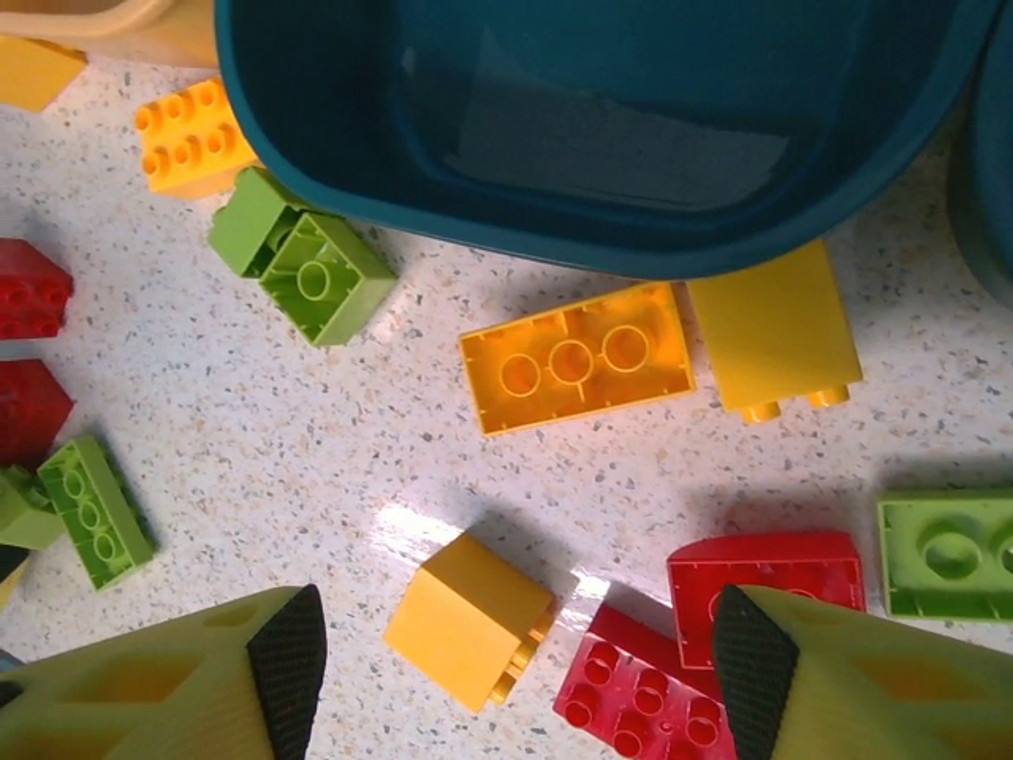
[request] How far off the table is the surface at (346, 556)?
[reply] 0.0 centimetres
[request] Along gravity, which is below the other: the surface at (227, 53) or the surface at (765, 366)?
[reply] the surface at (765, 366)
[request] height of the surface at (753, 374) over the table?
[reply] 3.1 centimetres
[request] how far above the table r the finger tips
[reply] 10.8 centimetres
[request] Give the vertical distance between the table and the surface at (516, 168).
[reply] 0.0 centimetres
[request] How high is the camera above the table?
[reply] 19.0 centimetres
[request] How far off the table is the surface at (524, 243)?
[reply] 6.6 centimetres
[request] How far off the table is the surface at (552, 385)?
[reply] 1.9 centimetres
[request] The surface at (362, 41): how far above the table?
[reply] 1.8 centimetres
